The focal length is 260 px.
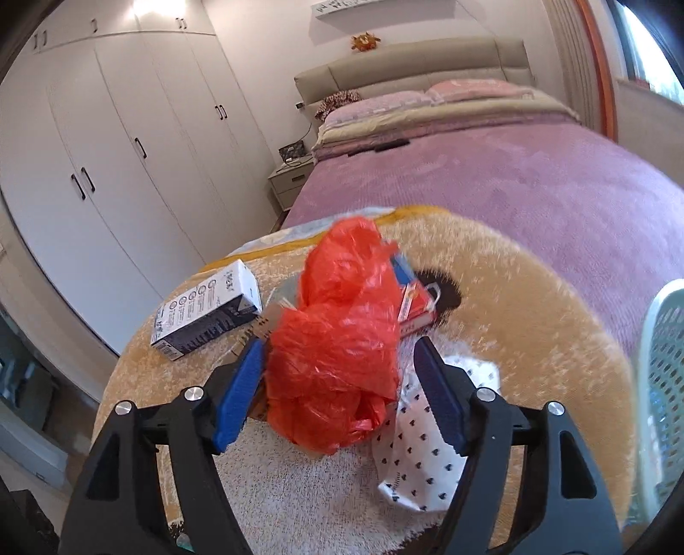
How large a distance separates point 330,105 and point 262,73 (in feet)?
2.55

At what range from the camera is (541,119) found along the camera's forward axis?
0.98 meters

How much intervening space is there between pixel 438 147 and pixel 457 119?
34.5cm

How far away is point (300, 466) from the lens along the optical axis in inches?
5.40

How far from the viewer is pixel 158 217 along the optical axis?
39.07 inches

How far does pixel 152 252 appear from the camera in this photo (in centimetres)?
94.5

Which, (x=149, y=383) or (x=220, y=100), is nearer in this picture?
(x=149, y=383)

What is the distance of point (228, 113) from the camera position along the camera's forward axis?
5.128 feet

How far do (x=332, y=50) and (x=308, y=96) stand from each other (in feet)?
1.52

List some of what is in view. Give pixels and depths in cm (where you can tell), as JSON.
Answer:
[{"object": "purple bed", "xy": [491, 179], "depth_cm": 67.1}, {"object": "pale green basket", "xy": [667, 384]}, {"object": "red packet", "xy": [417, 308], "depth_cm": 16.9}, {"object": "rug", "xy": [534, 324], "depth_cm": 14.1}, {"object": "crumpled red plastic bag", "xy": [342, 341], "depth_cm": 11.3}, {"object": "white heart-print pouch", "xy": [423, 460], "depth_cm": 10.3}]

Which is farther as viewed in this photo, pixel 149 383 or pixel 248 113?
pixel 248 113

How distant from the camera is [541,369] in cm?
11.9

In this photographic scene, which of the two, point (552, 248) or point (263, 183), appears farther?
point (263, 183)

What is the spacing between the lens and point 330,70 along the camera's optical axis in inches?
58.31

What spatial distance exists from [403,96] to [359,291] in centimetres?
161.5

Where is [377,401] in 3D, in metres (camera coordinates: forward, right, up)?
(0.125, 0.019, -0.064)

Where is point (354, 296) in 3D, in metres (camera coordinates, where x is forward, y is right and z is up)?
(0.126, 0.006, -0.009)

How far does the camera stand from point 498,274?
0.18 metres
